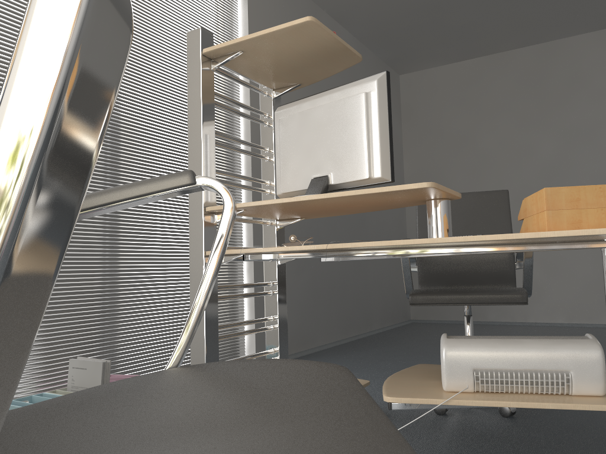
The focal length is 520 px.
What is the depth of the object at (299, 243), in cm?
221.9
